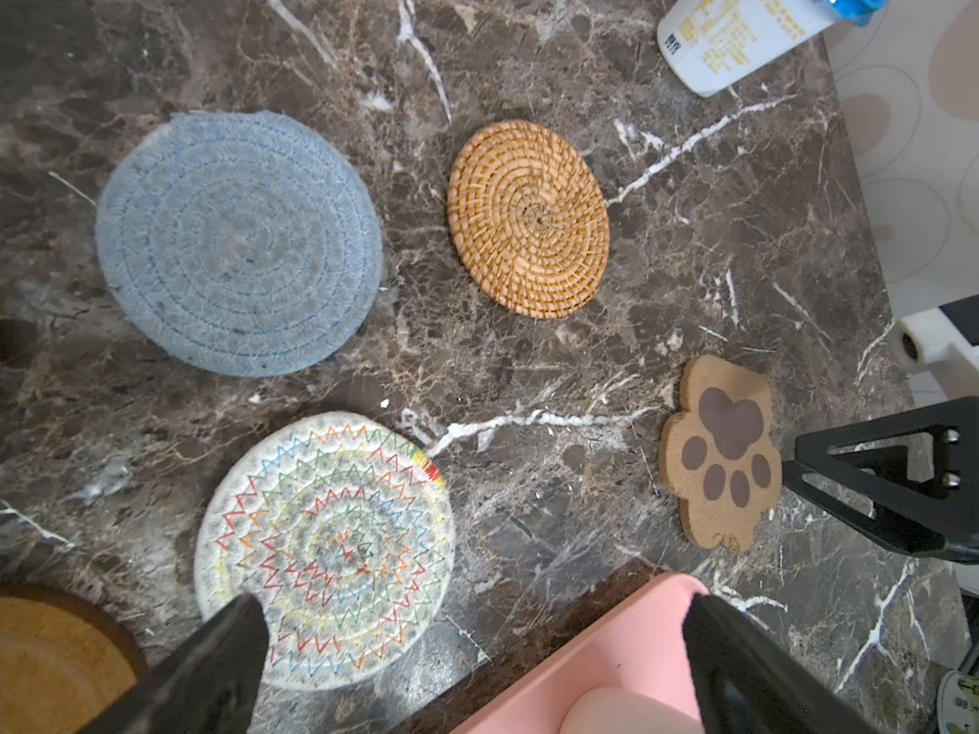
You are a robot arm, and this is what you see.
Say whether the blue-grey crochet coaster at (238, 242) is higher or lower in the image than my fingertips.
higher
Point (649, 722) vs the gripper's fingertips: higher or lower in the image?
lower
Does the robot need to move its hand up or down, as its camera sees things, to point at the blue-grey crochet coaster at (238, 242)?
up
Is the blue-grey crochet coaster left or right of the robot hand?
left
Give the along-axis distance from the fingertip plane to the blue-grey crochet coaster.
0.118 m
